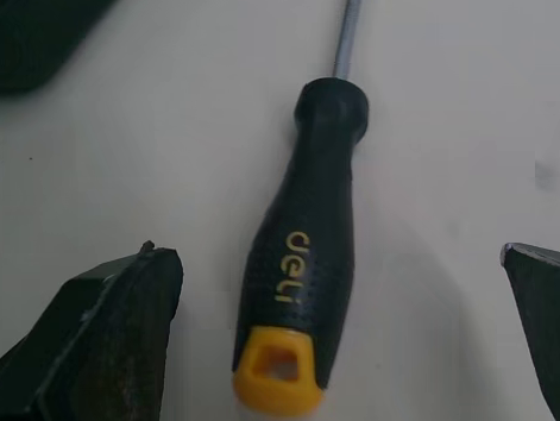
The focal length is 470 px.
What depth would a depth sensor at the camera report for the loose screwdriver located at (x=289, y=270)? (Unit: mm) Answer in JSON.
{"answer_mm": 95}
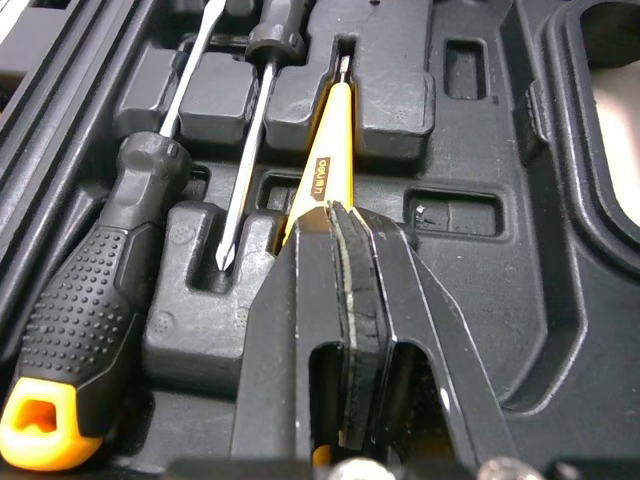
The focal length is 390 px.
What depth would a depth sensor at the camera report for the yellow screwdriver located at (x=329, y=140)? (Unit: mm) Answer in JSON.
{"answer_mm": 109}
